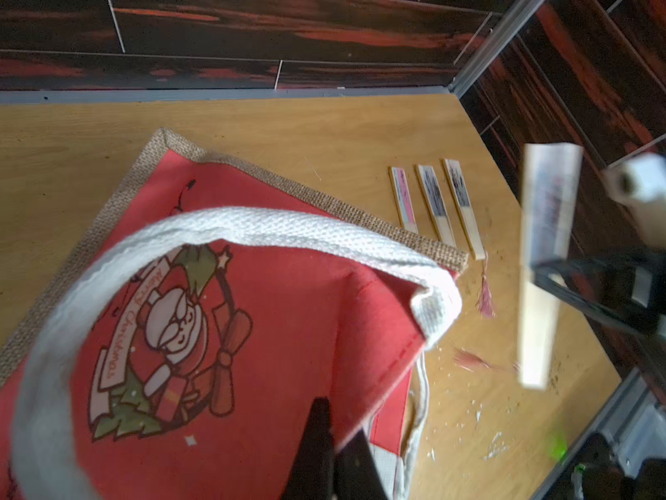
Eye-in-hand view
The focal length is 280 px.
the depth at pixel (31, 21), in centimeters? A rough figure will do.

Looks like 30 cm.

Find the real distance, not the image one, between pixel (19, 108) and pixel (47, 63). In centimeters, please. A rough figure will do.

I get 6 cm.

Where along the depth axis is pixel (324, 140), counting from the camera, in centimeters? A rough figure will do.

Maybe 50 cm.

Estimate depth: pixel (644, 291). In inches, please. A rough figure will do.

Its depth is about 9 in.

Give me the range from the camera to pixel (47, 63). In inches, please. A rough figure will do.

Roughly 13 in.

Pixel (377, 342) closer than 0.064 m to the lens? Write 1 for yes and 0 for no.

0

